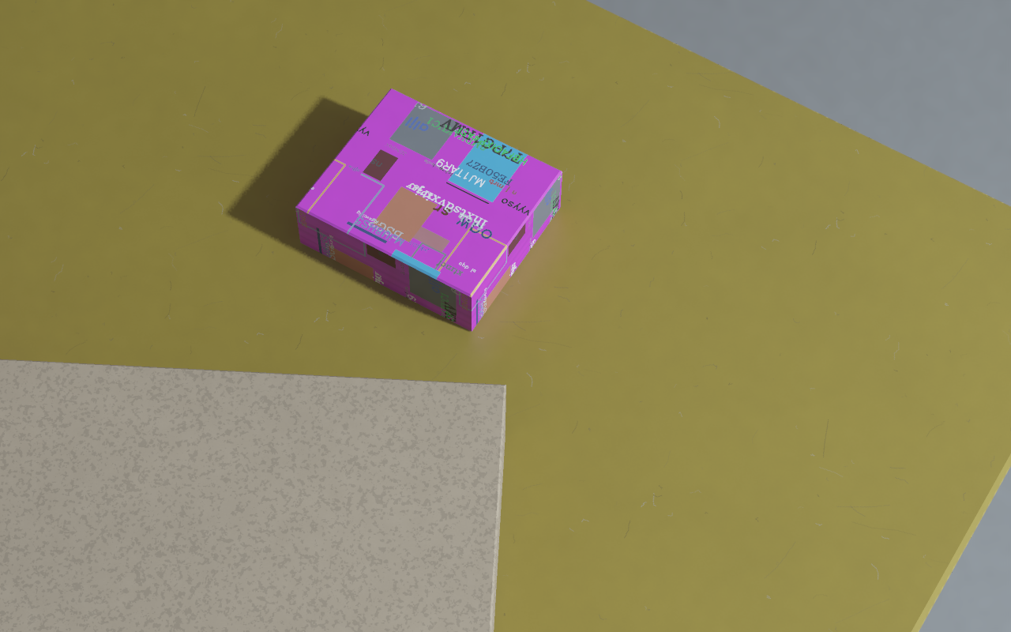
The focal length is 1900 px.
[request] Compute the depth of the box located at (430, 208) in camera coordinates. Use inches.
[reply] 31.3 inches
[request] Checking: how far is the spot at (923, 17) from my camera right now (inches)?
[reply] 74.4 inches
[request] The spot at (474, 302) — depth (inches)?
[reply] 30.7 inches
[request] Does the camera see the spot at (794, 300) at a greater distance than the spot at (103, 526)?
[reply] yes
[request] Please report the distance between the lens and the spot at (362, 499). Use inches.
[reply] 27.8 inches
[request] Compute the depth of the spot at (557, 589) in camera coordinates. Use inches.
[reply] 29.0 inches
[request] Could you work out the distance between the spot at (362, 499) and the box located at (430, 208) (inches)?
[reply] 5.8 inches
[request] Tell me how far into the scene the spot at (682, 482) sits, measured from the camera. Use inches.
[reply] 30.0 inches
